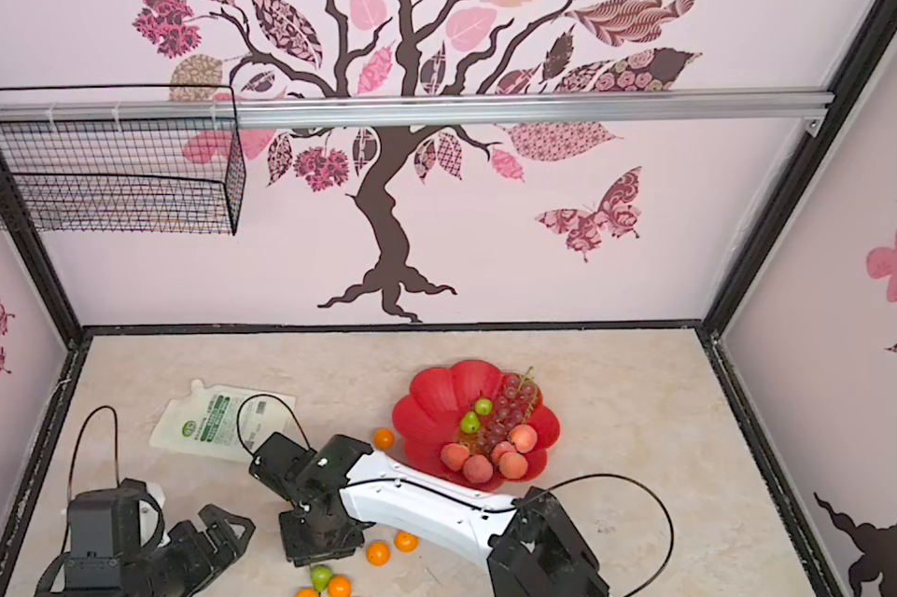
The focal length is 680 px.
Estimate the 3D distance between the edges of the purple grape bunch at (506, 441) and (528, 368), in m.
0.13
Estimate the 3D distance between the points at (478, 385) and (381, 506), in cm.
49.6
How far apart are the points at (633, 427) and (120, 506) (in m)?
0.81
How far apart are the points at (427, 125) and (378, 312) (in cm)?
36.6
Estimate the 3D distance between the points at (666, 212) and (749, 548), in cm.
54.4
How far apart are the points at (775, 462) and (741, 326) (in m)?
0.26
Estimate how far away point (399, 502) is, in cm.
65.9
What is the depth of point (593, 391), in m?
1.15
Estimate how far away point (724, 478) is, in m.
1.04
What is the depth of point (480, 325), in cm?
124.7
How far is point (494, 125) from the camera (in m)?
0.99
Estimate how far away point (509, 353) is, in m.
1.21
